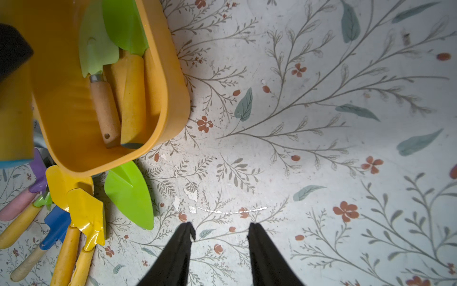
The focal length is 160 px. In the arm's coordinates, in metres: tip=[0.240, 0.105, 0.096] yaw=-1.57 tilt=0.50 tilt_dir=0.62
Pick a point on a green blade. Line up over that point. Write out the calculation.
Green blade: pixel (99, 52)
Spot straight below the gripper: (246, 183)
Error right in the picture ≈ -0.189 m
Error up in the picture ≈ 0.148 m
Picture right, in the arm's axes = (cos(yaw), sin(yaw)) = (cos(-1.57), sin(-1.57)) = (0.001, -1.000)
Picture up, in the arm's axes = (-sin(yaw), cos(yaw)) = (1.000, 0.001)
Move = error right × picture right + error up × picture up = -0.189 × (0.001, -1.000) + 0.148 × (1.000, 0.001) = (0.148, 0.189) m
Target = tip + move = (0.240, 0.105) + (0.148, 0.189) = (0.388, 0.294) m
Length of the move = √(0.148² + 0.189²) = 0.240 m
Lined up before the move (within 0.02 m)? 0.240 ≥ 0.02, so no
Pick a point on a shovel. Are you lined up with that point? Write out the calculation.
Shovel: pixel (57, 219)
Spot straight below the gripper: (246, 183)
Error right in the picture ≈ -0.325 m
Error up in the picture ≈ -0.093 m
Picture right, in the arm's axes = (cos(yaw), sin(yaw)) = (cos(-1.57), sin(-1.57)) = (0.001, -1.000)
Picture up, in the arm's axes = (-sin(yaw), cos(yaw)) = (1.000, 0.001)
Move = error right × picture right + error up × picture up = -0.325 × (0.001, -1.000) + (-0.093) × (1.000, 0.001) = (-0.093, 0.325) m
Target = tip + move = (0.240, 0.105) + (-0.093, 0.325) = (0.147, 0.430) m
Length of the move = √((-0.093)² + 0.325²) = 0.338 m
Lined up (within 0.02 m)? 0.338 ≥ 0.02, so no
